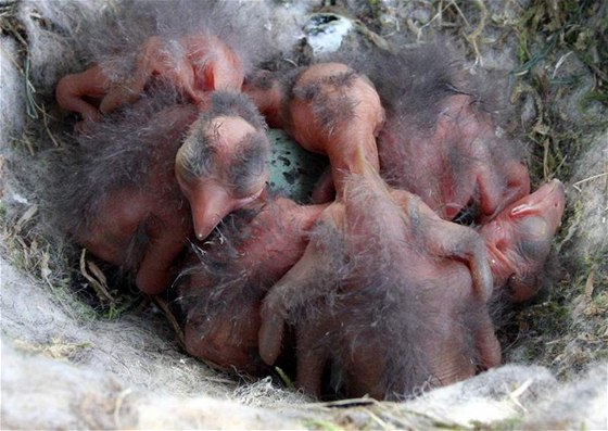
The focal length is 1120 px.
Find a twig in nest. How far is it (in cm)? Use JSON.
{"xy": [96, 278], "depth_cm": 50.6}
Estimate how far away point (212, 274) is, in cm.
46.5
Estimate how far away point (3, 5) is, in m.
0.513
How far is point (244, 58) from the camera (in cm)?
51.5
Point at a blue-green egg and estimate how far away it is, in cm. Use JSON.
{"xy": [293, 167], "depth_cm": 50.9}
